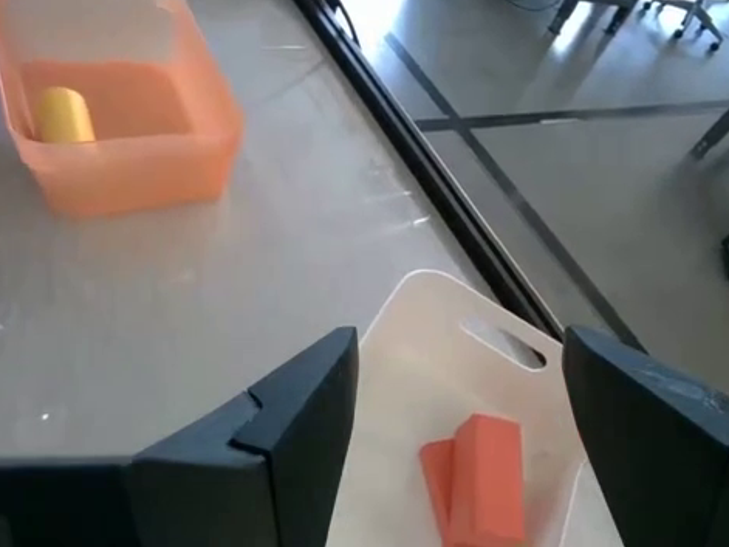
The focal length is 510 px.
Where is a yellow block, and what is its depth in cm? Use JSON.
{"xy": [62, 115], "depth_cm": 32.6}
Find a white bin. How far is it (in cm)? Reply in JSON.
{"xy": [440, 377], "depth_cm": 32.6}
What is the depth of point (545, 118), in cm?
229.3
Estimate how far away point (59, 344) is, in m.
0.27
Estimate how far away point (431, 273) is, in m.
0.28
